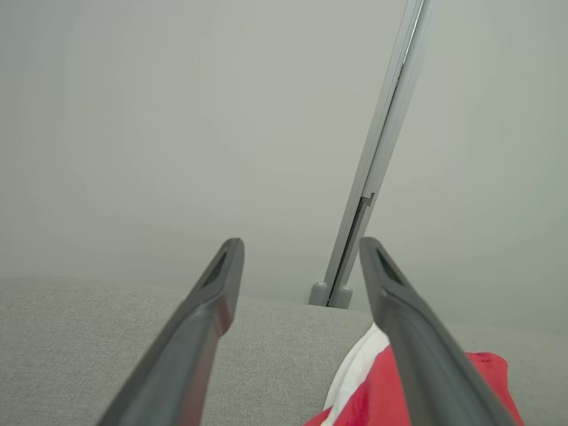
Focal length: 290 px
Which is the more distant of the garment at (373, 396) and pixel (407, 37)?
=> Pixel (407, 37)
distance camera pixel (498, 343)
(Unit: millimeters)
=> 427 millimeters
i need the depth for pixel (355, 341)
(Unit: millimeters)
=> 363 millimeters
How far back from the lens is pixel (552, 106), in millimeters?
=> 649 millimeters
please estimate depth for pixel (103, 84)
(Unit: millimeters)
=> 593 millimeters
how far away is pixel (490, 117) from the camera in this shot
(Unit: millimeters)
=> 653 millimeters
